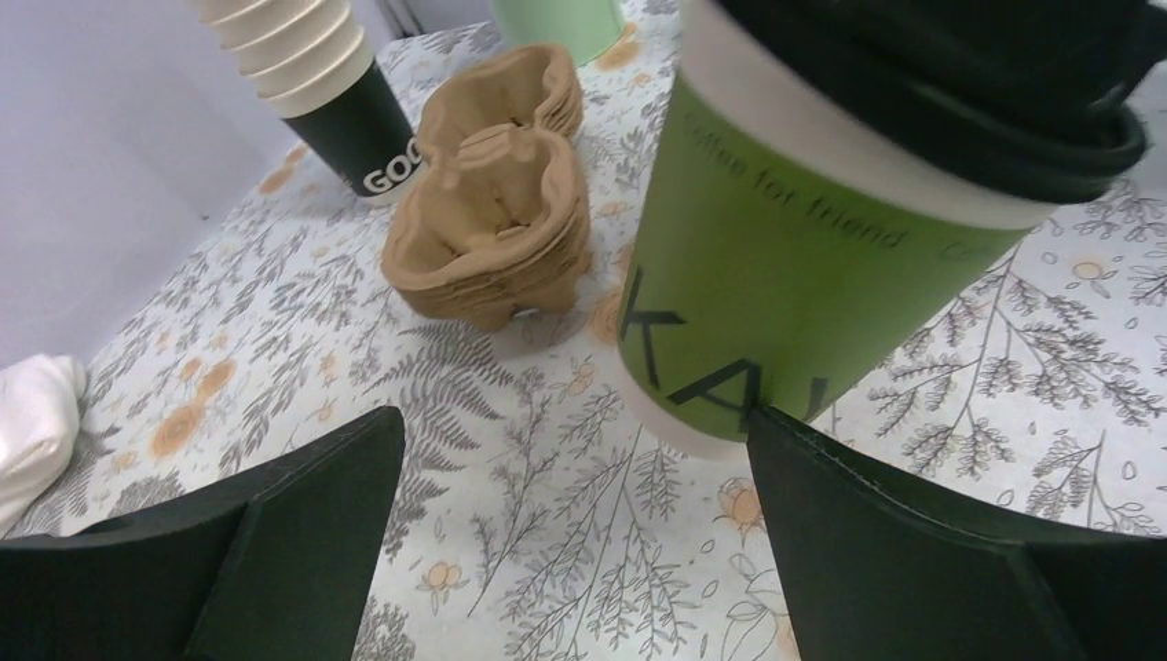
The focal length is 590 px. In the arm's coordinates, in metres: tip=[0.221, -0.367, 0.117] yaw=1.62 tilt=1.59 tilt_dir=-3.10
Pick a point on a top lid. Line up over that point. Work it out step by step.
Top lid: pixel (990, 81)
Going straight down, the gripper lands at: (678, 558)
Offset right in the picture ≈ 0.086 m
Offset up in the picture ≈ -0.002 m
Picture right, in the arm's axes = (cos(yaw), sin(yaw)) = (cos(1.62), sin(1.62)) = (-0.049, 0.999)
Picture up, in the arm's axes = (-sin(yaw), cos(yaw)) = (-0.999, -0.049)
Move = offset right * picture right + offset up * picture up = 0.086 * (-0.049, 0.999) + (-0.002) * (-0.999, -0.049) = (-0.002, 0.086) m
Target = tip + move = (0.221, -0.367) + (-0.002, 0.086) = (0.219, -0.281) m
Length of the move = sqrt((-0.002)^2 + 0.086^2) = 0.086 m
Lined up to begin with (within 0.02 m)? 0.086 >= 0.02, so no
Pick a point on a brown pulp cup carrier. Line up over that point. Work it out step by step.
Brown pulp cup carrier: pixel (483, 254)
Going straight down, the gripper lands at: (678, 558)
Offset right in the picture ≈ -0.063 m
Offset up in the picture ≈ 0.125 m
Picture right, in the arm's axes = (cos(yaw), sin(yaw)) = (cos(1.62), sin(1.62)) = (-0.049, 0.999)
Picture up, in the arm's axes = (-sin(yaw), cos(yaw)) = (-0.999, -0.049)
Move = offset right * picture right + offset up * picture up = -0.063 * (-0.049, 0.999) + 0.125 * (-0.999, -0.049) = (-0.122, -0.069) m
Target = tip + move = (0.221, -0.367) + (-0.122, -0.069) = (0.099, -0.436) m
Length of the move = sqrt((-0.122)^2 + (-0.069)^2) = 0.140 m
Lined up to begin with (within 0.02 m)? 0.140 >= 0.02, so no
